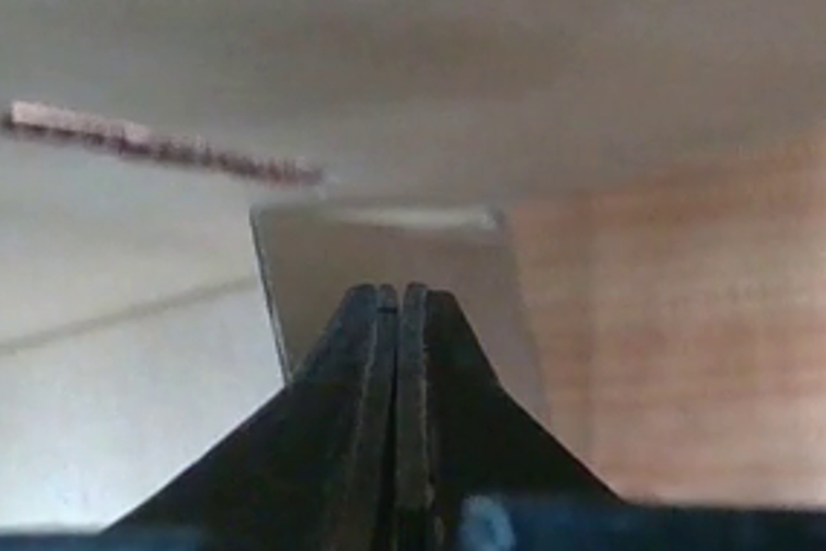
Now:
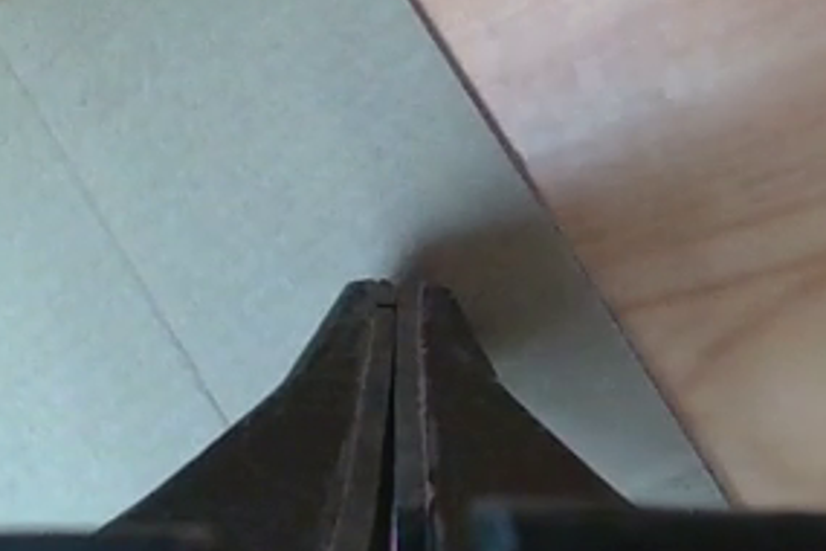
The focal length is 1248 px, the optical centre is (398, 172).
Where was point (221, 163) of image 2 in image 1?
out of view
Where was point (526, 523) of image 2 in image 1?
on the gripper
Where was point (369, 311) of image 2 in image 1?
on the gripper
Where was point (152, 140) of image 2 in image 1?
out of view
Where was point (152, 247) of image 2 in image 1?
out of view
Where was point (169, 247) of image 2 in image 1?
out of view
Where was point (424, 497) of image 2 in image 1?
on the gripper
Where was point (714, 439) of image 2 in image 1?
out of view
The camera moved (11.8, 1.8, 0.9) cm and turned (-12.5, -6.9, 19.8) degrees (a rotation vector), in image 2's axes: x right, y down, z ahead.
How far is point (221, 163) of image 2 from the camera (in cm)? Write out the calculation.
In image 1: out of view, so can't triangulate
Depth by eye ~ 16.0 cm
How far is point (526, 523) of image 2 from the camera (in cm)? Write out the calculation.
In image 1: it moves with the camera, so can't triangulate
Depth by eye ~ 3.5 cm
